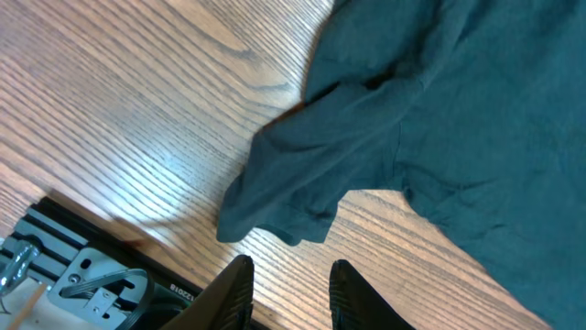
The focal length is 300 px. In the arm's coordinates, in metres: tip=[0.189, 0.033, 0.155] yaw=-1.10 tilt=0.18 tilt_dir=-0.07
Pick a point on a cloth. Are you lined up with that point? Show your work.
Cloth: pixel (440, 119)
Spot straight below the gripper: (275, 149)
Error right in the image ~ 0.144 m
Error up in the image ~ 0.023 m
Image right, in the arm's axes = (cos(yaw), sin(yaw)) = (cos(-1.10), sin(-1.10)) = (0.454, -0.891)
Image up, in the arm's axes = (-sin(yaw), cos(yaw)) = (0.891, 0.454)
Move = error right * image right + error up * image up = 0.144 * (0.454, -0.891) + 0.023 * (0.891, 0.454) = (0.086, -0.118) m
New position = tip + move = (0.189, 0.033) + (0.086, -0.118) = (0.275, -0.085) m
Length of the move = sqrt(0.086**2 + (-0.118)**2) = 0.146 m
Lined up (within 0.02 m)? 0.146 >= 0.02, so no
